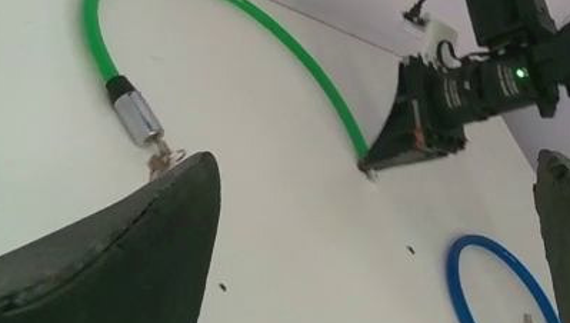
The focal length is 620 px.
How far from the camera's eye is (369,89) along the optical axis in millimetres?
789

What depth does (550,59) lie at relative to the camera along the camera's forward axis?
0.485 m

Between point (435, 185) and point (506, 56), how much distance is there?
23.3cm

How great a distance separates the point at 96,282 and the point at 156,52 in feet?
1.646

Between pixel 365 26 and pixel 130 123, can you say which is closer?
pixel 130 123

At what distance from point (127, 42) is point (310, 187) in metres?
0.208

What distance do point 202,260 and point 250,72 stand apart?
515 millimetres

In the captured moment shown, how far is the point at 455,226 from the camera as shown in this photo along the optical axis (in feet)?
2.283

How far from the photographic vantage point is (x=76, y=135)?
461 mm

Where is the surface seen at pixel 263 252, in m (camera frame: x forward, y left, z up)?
(0.496, 0.014, -0.069)

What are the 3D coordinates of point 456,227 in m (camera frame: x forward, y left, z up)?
(0.696, -0.198, -0.076)

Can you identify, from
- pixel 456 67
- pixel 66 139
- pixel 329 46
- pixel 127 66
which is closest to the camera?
pixel 66 139

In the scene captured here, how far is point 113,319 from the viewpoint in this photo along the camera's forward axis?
9.8 cm

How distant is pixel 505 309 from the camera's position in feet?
2.137

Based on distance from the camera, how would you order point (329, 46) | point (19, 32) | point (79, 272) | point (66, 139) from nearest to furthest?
point (79, 272)
point (66, 139)
point (19, 32)
point (329, 46)

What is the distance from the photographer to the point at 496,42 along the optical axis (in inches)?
21.15

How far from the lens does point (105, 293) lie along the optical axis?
9.5 cm

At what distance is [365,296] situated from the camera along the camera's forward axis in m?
0.534

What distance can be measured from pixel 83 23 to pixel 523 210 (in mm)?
612

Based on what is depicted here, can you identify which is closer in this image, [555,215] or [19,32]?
[555,215]

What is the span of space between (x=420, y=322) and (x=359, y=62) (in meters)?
0.381

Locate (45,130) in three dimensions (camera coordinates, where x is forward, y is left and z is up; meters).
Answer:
(0.448, 0.160, 0.023)

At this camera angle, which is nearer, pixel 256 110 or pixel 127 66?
pixel 127 66
